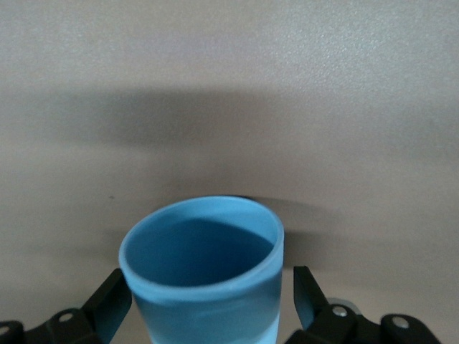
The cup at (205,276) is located 0.6 inches from the end effector's fingertips.
